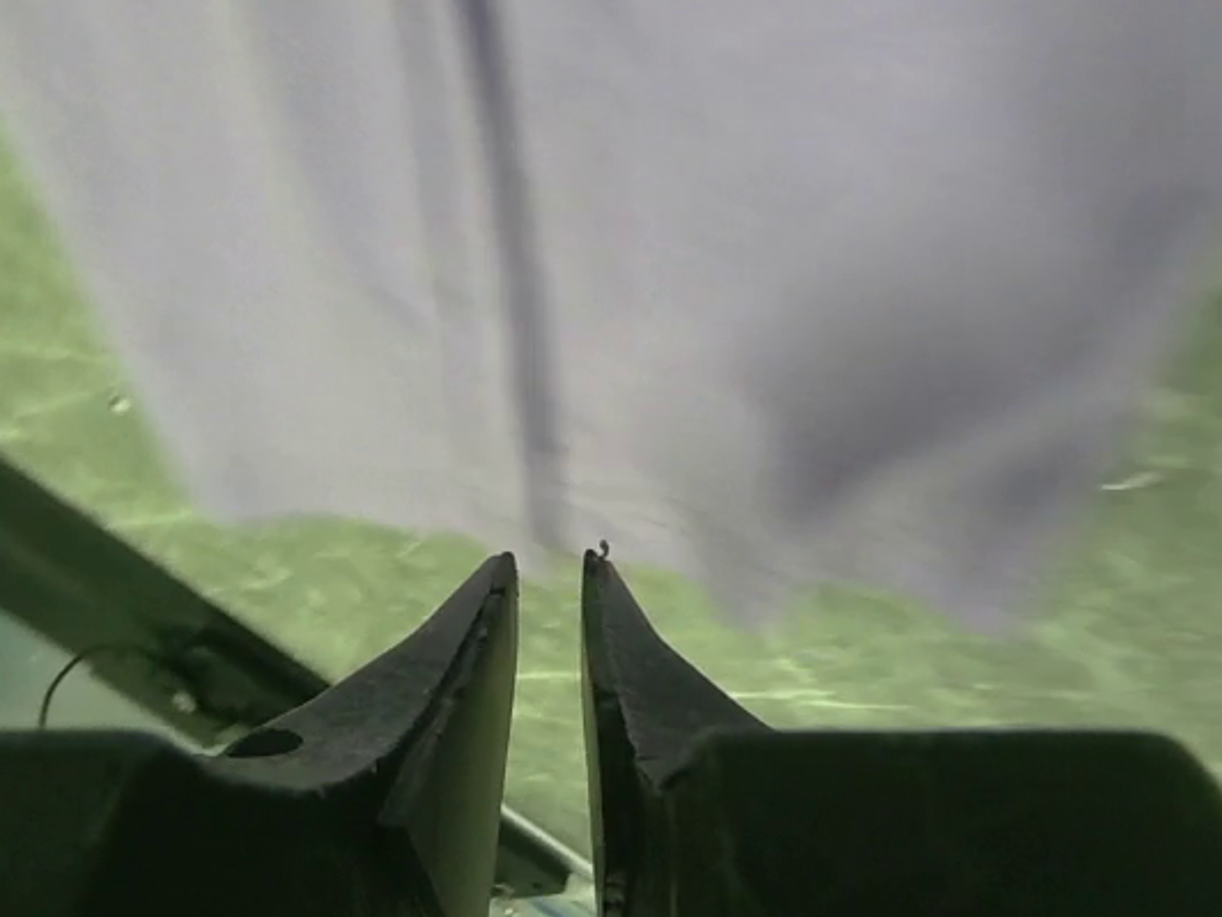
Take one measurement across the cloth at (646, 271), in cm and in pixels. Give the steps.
Physical span: about 24.5 cm
Edges: (83, 271), (1207, 271)
Apparent span = 1207 - 83 = 1124 px
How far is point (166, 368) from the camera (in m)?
0.248
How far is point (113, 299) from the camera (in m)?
0.235
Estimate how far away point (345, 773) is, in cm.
6.3
